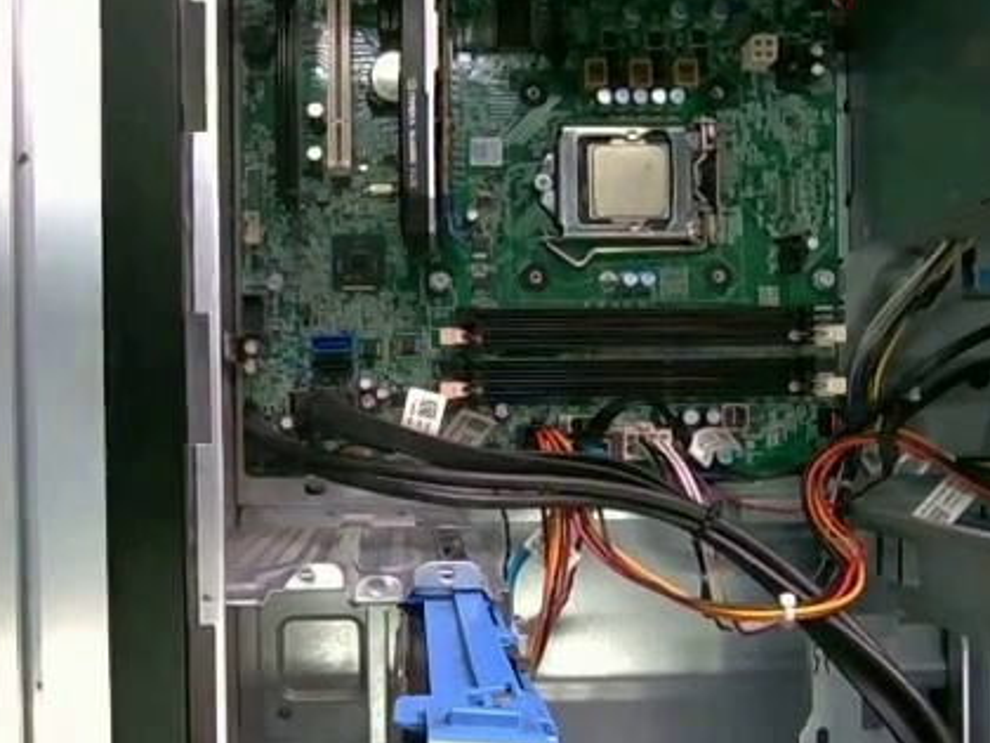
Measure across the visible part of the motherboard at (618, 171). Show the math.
Physical size ~ 24.6 cm
Edges: (236, 171), (835, 171)
Size in the image = 835 - 236 = 599 px
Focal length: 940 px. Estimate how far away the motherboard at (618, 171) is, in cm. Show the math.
Distance from the camera = focal length * physical size / size in the image = 940 * 24.6 / 599 = 38.6 cm
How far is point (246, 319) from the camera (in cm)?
37.5
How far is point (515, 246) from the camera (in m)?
0.381
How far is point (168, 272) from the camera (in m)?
0.222
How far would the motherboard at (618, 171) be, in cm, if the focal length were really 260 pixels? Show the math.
Distance from the camera = focal length * physical size / size in the image = 260 * 24.6 / 599 = 10.7 cm
